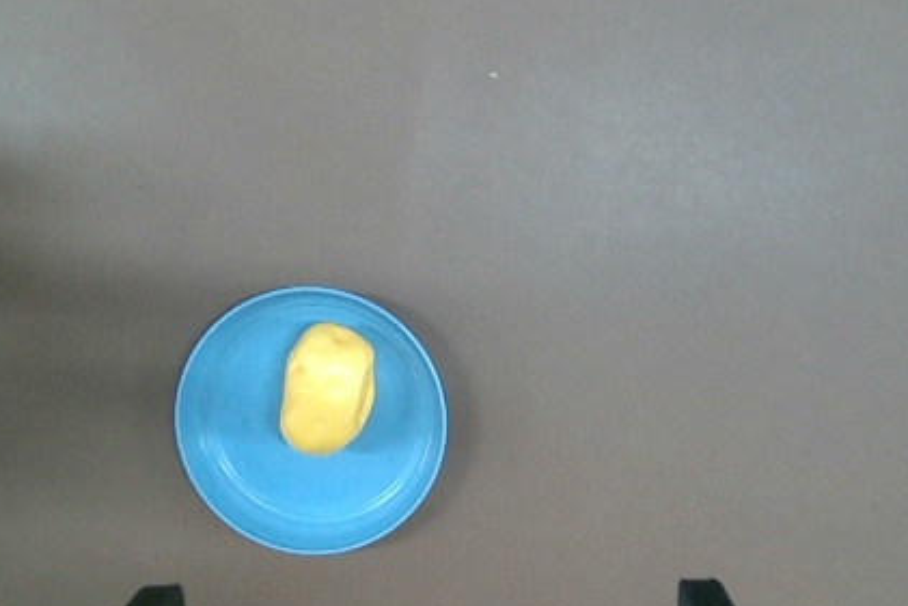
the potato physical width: 6 centimetres
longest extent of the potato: 9 centimetres
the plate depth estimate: 62 centimetres
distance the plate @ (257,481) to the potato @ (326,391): 11 centimetres
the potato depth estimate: 56 centimetres
